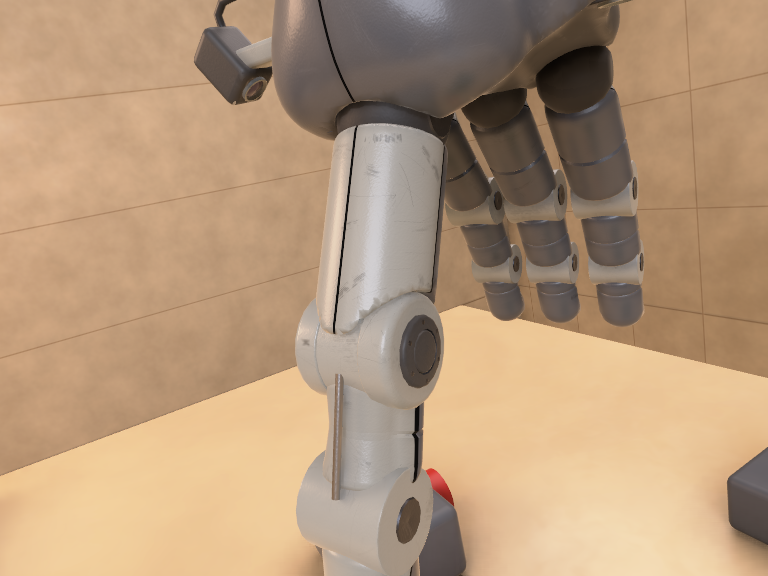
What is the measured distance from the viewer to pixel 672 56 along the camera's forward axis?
1.709 meters

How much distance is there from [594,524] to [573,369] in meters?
0.292

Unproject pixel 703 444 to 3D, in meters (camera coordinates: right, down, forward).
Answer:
(0.301, 0.148, 0.472)

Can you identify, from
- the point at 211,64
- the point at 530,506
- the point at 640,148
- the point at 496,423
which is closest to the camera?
the point at 211,64

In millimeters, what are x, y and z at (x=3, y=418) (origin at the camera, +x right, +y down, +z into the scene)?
(-1312, 450, 1725)

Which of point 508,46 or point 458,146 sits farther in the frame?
point 458,146

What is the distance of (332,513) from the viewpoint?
120 mm

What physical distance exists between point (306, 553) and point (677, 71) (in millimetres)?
1925

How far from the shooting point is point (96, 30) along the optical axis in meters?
1.723

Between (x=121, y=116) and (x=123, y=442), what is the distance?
57.32 inches

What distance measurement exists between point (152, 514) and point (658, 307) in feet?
6.642

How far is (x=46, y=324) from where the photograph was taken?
175.2cm

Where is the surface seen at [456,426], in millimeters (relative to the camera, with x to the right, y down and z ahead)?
(86, 164, 591)

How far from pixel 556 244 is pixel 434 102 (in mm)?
141

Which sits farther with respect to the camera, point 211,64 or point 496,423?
point 496,423

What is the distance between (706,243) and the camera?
178.8cm

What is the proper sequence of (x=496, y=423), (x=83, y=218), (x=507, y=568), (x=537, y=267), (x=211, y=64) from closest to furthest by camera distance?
(x=211, y=64), (x=537, y=267), (x=507, y=568), (x=496, y=423), (x=83, y=218)

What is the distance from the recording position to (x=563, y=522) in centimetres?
41.3

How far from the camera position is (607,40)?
0.159 m

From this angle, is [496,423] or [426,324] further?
[496,423]

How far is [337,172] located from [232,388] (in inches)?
82.71

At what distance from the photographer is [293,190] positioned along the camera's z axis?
6.917 ft

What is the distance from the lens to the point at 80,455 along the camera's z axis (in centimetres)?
72.1
